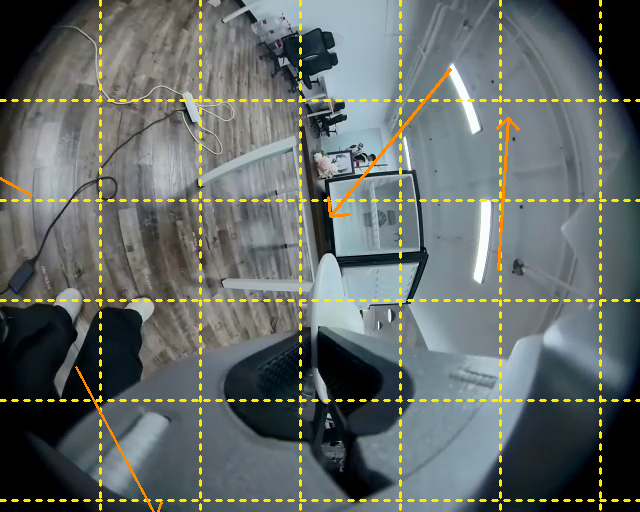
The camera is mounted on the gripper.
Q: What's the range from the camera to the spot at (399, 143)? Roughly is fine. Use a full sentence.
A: The distance between the lens and the spot at (399, 143) is 423 centimetres.
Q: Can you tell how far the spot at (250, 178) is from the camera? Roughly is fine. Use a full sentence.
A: The picture puts the spot at (250, 178) at a depth of 130 centimetres.
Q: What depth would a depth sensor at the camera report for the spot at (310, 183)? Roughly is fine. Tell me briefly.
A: The depth of the spot at (310, 183) is 61 centimetres.
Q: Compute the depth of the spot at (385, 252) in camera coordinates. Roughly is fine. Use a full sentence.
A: Looking through the camera, the spot at (385, 252) is about 70 centimetres away.
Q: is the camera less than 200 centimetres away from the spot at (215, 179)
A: yep
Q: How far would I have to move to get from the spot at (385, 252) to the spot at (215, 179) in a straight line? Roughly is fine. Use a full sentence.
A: The spot at (215, 179) lies at a distance from the spot at (385, 252) of about 105 centimetres.
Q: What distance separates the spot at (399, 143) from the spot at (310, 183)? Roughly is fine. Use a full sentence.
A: From the spot at (399, 143) to the spot at (310, 183) it is 588 centimetres.
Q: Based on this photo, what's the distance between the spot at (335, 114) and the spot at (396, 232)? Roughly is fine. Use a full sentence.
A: Taking depth into account, the spot at (335, 114) and the spot at (396, 232) are 508 centimetres apart.
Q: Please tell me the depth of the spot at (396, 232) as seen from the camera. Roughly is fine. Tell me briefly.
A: The spot at (396, 232) sits 87 centimetres from the camera.
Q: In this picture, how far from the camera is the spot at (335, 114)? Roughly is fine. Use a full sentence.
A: By my estimate, the spot at (335, 114) is 367 centimetres from the camera.
